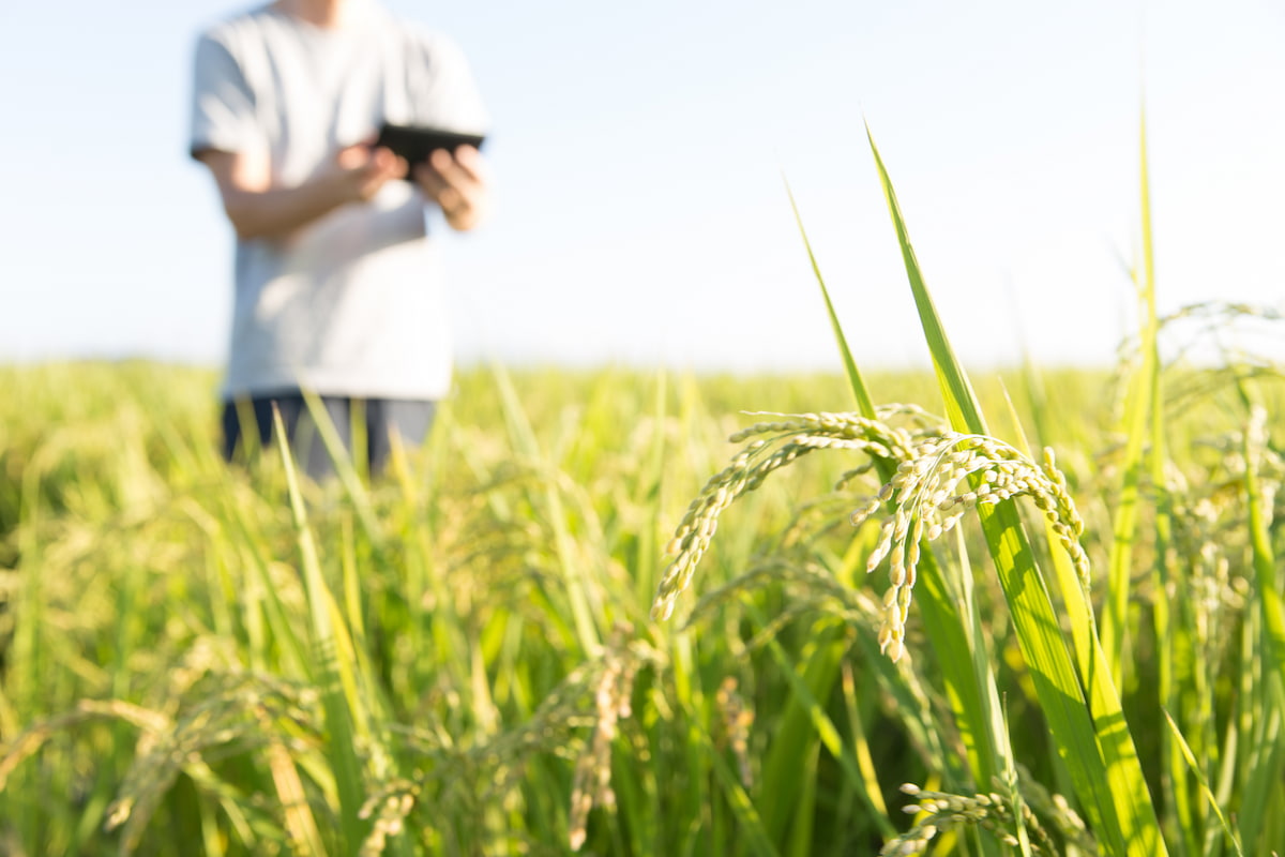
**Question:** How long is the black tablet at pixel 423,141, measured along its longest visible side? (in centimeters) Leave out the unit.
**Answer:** 17.1

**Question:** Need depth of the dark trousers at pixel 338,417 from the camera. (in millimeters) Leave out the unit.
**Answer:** 2081

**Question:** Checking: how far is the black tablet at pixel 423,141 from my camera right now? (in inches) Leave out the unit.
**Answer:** 71.7

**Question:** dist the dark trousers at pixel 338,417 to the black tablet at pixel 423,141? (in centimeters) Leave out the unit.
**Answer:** 54.5

